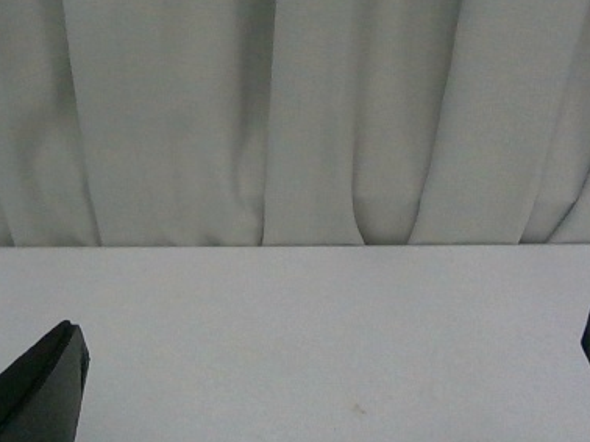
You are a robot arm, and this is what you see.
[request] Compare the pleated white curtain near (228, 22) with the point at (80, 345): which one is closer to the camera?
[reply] the point at (80, 345)
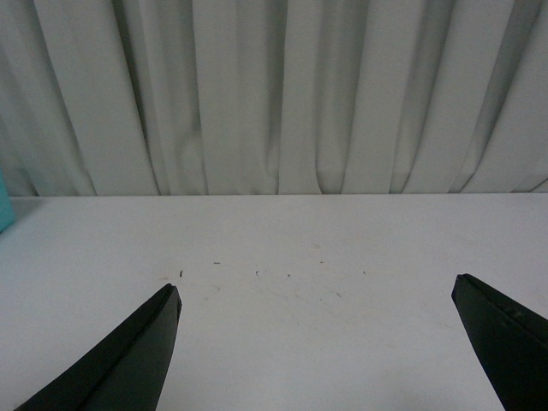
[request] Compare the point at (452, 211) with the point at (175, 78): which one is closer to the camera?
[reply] the point at (175, 78)
